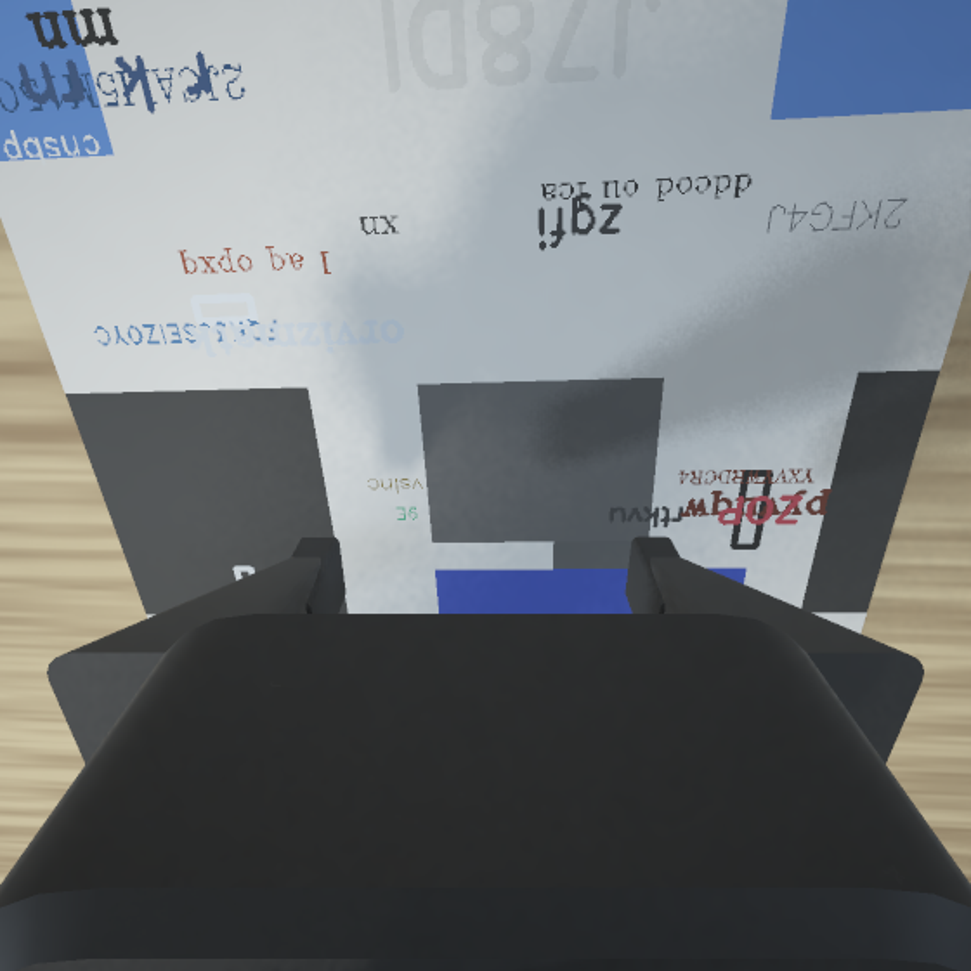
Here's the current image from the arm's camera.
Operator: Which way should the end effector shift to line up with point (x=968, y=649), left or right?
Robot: right
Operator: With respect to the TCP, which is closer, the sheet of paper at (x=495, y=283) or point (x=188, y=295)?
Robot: the sheet of paper
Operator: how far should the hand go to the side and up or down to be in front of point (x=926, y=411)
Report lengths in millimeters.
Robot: 104 mm to the right, then 28 mm up
